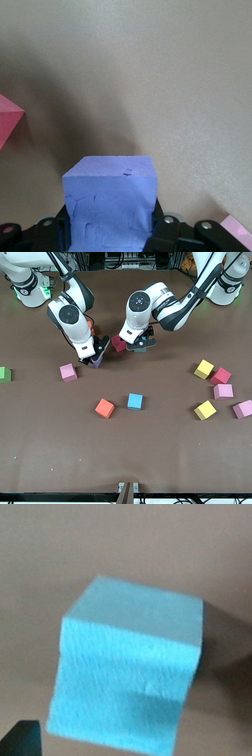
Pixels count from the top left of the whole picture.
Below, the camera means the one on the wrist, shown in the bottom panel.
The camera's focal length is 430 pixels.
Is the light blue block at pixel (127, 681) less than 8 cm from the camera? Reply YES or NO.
NO
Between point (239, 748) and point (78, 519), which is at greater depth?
Point (239, 748)
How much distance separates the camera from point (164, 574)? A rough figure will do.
23 cm
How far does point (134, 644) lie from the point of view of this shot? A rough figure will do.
18 cm
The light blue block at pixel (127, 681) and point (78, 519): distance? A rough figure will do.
9 cm
